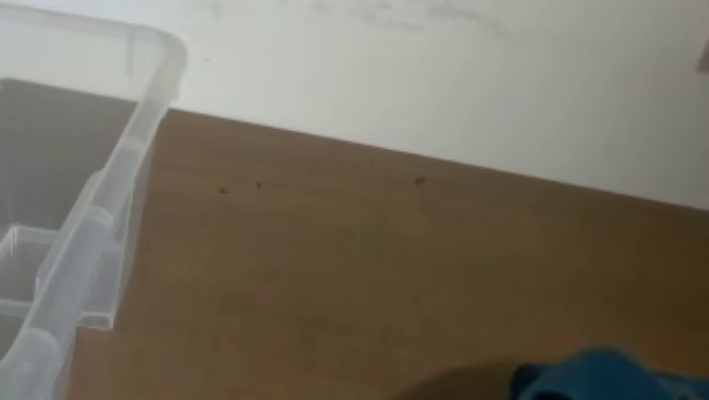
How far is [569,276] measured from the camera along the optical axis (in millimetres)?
513

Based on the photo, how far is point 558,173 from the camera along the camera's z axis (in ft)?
2.209

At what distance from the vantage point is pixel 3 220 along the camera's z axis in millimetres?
390

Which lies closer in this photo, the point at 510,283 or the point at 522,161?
the point at 510,283

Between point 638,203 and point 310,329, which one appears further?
point 638,203

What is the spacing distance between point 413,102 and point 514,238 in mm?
165

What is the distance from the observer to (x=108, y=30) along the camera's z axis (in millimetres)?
351

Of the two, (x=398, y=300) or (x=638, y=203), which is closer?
(x=398, y=300)

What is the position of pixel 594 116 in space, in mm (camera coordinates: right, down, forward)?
(217, -76, 650)

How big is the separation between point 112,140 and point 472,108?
1.188ft

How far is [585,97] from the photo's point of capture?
64.1cm

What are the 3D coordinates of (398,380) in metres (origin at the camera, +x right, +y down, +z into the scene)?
(0.023, 0.097, 0.371)

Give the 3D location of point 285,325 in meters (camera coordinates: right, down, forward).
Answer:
(-0.040, 0.071, 0.387)

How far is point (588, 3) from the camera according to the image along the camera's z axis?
60.3cm

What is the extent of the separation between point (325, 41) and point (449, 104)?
0.418 feet

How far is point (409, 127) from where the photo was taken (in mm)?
644

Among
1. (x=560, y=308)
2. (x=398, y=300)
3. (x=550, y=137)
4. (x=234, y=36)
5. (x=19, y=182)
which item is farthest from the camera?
(x=550, y=137)

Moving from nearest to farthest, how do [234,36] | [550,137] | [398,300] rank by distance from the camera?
[398,300] < [234,36] < [550,137]

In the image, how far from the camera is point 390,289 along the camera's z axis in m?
0.445

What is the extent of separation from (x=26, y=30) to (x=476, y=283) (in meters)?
0.321

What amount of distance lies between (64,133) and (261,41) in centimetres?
26.7

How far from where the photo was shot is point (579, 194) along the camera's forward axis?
2.139 ft

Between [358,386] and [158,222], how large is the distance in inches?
7.12
